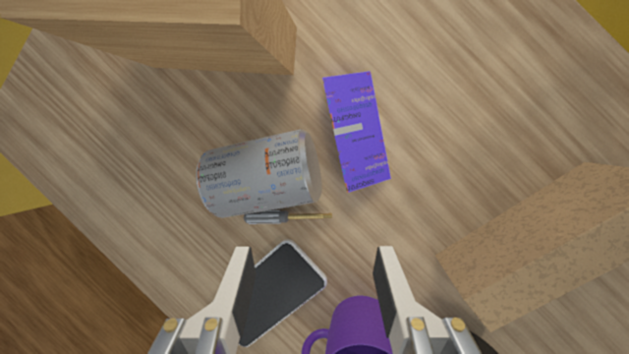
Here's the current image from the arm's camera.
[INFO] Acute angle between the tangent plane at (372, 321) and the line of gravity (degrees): 2
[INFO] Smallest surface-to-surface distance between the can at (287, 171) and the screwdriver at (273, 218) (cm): 1.3
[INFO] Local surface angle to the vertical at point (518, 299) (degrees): 90
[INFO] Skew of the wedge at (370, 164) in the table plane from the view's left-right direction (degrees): 77
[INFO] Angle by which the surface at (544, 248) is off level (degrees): 89
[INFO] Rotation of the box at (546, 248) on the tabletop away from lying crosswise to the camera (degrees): 40
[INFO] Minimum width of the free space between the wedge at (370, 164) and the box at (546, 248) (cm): 9.9
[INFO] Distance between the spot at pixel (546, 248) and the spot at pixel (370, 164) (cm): 15.8
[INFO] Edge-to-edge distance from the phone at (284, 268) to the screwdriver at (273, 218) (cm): 2.3
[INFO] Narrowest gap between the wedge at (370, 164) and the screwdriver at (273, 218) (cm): 3.4
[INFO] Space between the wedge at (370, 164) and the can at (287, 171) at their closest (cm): 2.5
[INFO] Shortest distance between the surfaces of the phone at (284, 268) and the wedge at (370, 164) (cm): 9.4
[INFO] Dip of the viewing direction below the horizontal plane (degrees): 77
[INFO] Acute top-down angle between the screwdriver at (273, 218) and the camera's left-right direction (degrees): 4
